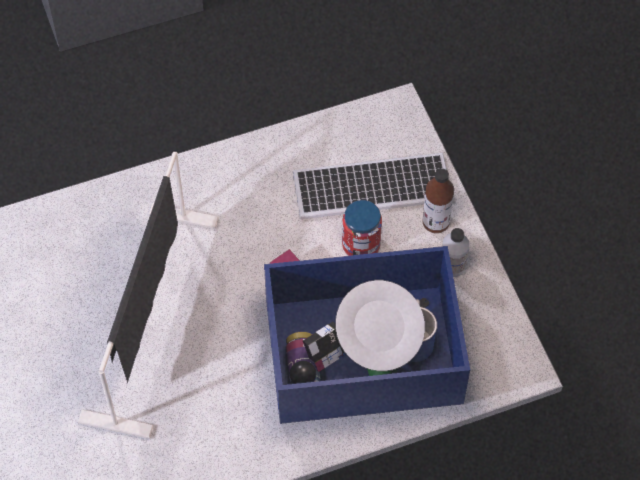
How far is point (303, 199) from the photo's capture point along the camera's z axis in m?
3.621

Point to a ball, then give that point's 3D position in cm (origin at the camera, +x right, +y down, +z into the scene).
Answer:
[302, 372], at (-3.7, 27.8, 327.6)

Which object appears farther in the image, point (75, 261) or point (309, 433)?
point (75, 261)

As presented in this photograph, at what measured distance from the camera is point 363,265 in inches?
133.51

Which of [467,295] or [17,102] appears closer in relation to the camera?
[467,295]

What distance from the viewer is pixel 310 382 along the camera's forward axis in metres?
3.214

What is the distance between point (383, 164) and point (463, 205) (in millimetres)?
212

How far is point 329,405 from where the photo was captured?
3299mm

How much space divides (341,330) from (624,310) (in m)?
1.327

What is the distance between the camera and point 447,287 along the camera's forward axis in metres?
3.373

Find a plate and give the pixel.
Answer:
[380,325]

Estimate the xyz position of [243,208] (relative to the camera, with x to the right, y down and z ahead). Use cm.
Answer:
(-17.8, -7.3, 362.8)

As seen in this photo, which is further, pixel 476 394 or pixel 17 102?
pixel 17 102

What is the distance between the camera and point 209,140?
465.4 centimetres

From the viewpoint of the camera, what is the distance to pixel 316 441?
3.331m

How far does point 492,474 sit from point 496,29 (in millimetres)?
1484

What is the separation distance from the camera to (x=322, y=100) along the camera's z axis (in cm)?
472.9

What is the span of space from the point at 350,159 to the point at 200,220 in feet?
1.280

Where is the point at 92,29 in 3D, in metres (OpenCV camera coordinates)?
(-0.697, -0.645, 4.784)
